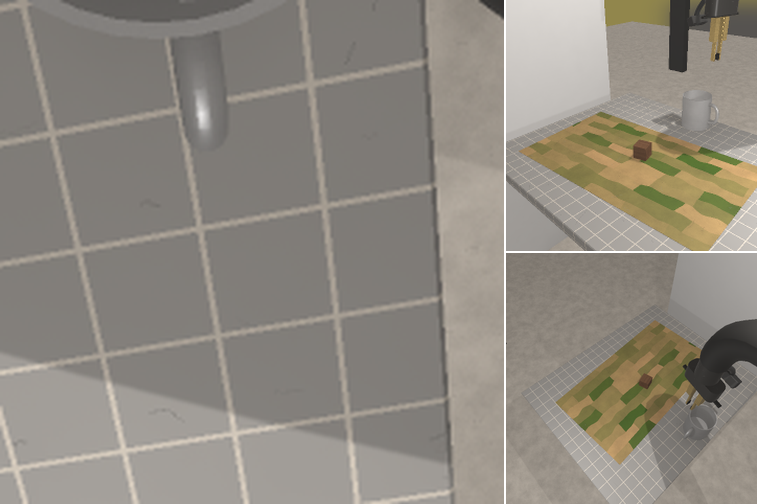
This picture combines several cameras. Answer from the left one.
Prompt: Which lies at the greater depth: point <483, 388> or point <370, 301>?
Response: point <483, 388>

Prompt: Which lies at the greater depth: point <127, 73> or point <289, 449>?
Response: point <289, 449>

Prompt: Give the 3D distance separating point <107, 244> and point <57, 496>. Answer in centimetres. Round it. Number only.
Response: 10

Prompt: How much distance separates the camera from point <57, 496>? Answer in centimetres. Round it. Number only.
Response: 38

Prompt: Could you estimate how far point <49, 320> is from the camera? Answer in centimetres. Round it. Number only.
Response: 35

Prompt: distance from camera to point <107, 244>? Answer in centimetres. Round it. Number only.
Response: 34

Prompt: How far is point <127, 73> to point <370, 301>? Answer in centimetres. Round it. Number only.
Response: 11

